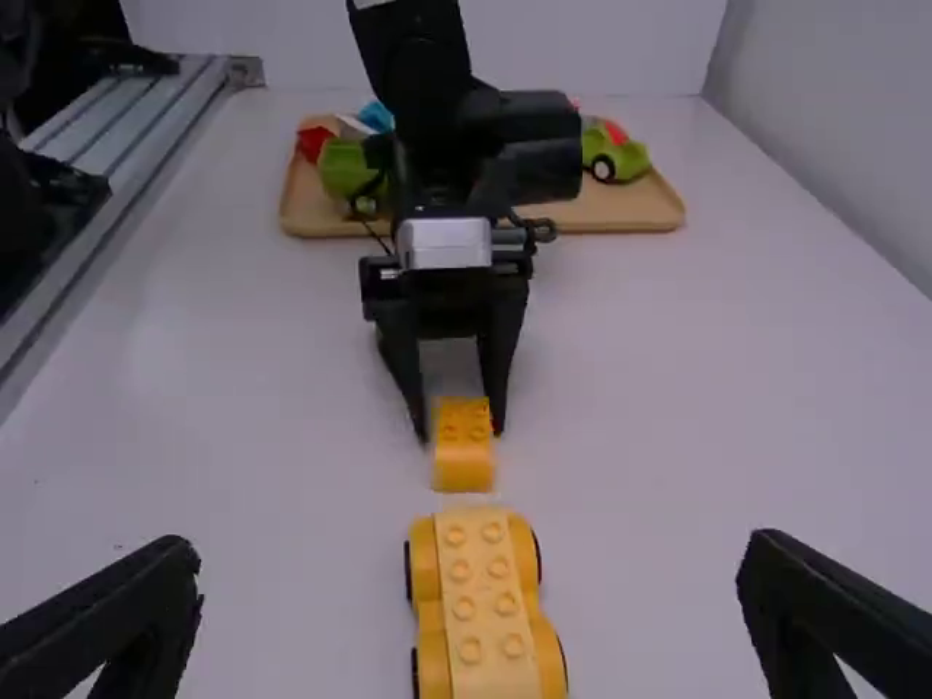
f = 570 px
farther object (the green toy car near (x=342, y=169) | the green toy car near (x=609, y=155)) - The green toy car near (x=609, y=155)
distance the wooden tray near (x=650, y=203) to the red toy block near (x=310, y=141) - 351 mm
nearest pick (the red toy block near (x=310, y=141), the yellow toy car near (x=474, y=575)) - The yellow toy car
